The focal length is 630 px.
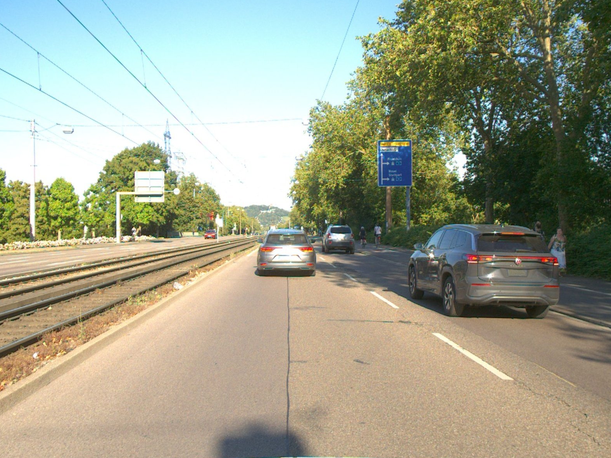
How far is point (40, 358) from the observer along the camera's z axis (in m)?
7.03

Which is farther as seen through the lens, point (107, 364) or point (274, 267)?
point (274, 267)

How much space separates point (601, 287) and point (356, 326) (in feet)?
29.6

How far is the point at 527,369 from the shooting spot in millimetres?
7037

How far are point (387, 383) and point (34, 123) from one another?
60039 mm

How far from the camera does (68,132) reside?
40461 millimetres

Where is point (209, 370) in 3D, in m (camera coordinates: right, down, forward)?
(-1.04, 1.46, 6.79)

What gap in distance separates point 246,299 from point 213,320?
2.97 metres

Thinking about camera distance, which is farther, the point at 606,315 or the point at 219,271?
the point at 219,271

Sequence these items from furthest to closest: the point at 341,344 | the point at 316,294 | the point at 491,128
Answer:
the point at 491,128 → the point at 316,294 → the point at 341,344

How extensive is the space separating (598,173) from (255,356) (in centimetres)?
1724

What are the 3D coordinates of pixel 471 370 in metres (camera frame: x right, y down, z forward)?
(1.82, 1.48, 6.90)

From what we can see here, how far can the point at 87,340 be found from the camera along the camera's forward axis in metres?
8.29

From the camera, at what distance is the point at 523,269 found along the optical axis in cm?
1002

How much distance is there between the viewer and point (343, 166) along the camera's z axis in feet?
197

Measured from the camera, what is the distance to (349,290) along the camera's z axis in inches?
608

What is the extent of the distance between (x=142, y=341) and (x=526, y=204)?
24.5 metres

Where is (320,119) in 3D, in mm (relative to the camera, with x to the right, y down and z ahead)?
(1323, -9327, 56108)

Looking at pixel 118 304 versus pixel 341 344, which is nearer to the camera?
pixel 341 344

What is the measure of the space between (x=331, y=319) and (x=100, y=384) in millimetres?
5101

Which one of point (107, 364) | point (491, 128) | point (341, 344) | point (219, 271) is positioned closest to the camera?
point (107, 364)

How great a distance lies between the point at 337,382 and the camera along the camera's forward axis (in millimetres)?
6250

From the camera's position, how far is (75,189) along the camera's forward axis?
66.0m
